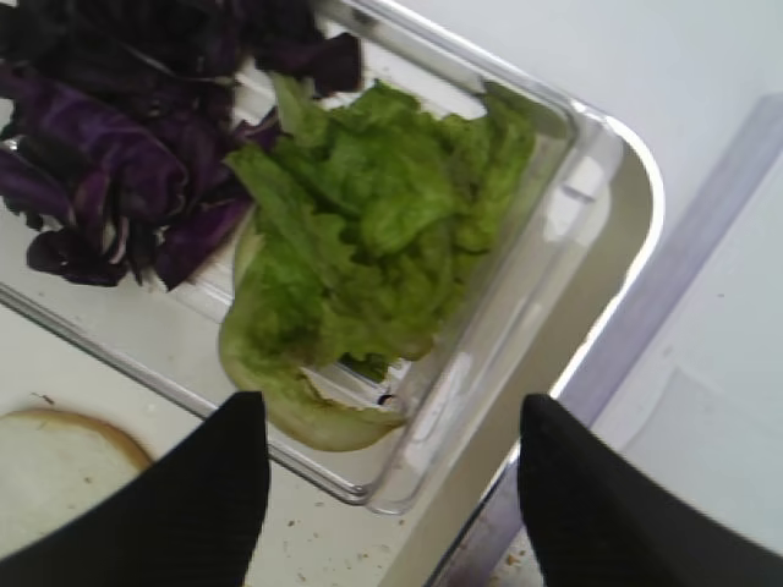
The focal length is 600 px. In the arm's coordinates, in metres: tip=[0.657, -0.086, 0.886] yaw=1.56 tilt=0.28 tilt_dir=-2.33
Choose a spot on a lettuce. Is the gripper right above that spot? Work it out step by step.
Lettuce: at (368, 234)
Spot straight below the gripper: (443, 331)
Offset right in the image ≈ -0.021 m
Offset up in the image ≈ 0.033 m
Image right, in the arm's axes = (cos(yaw), sin(yaw)) = (cos(1.56), sin(1.56)) = (0.011, 1.000)
Image up, in the arm's axes = (-sin(yaw), cos(yaw)) = (-1.000, 0.011)
Move = offset right × image right + offset up × image up = -0.021 × (0.011, 1.000) + 0.033 × (-1.000, 0.011) = (-0.033, -0.021) m
Target = tip + move = (0.657, -0.086) + (-0.033, -0.021) = (0.624, -0.107) m
Distance to move = √((-0.033)² + (-0.021)²) = 0.039 m
Lined up (within 0.02 m)? 0.039 ≥ 0.02, so no
